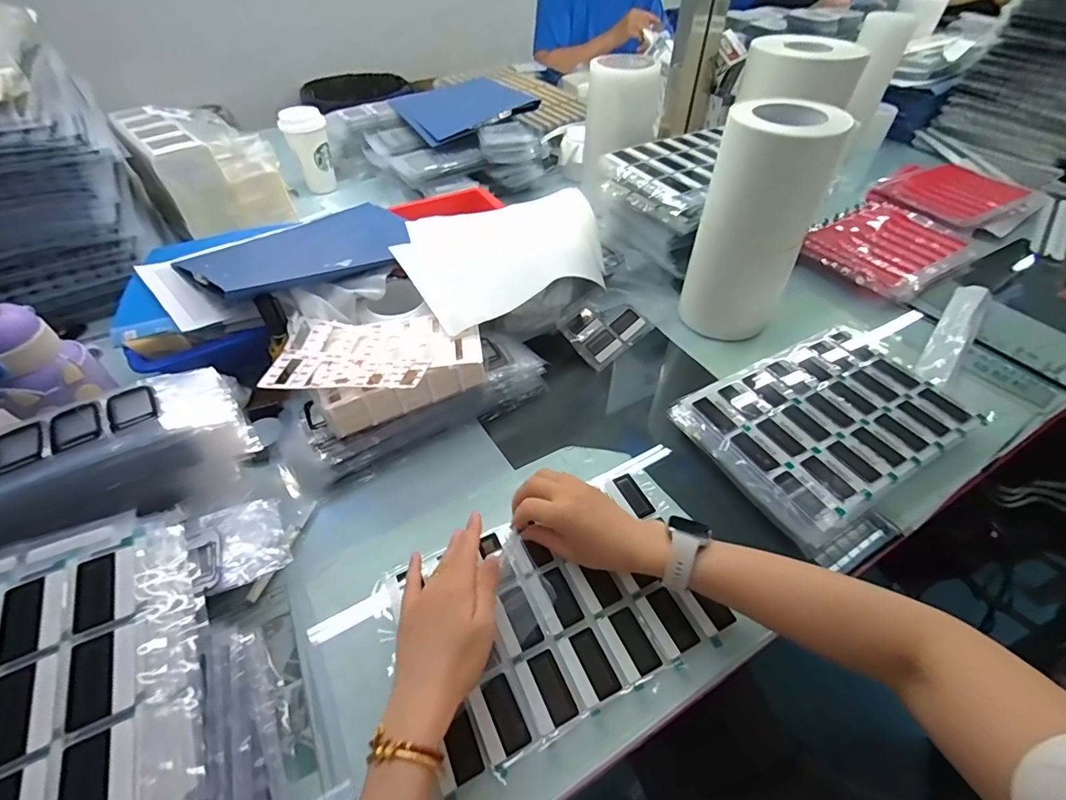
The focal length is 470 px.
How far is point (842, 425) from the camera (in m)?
0.537
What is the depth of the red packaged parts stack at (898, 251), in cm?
79.6
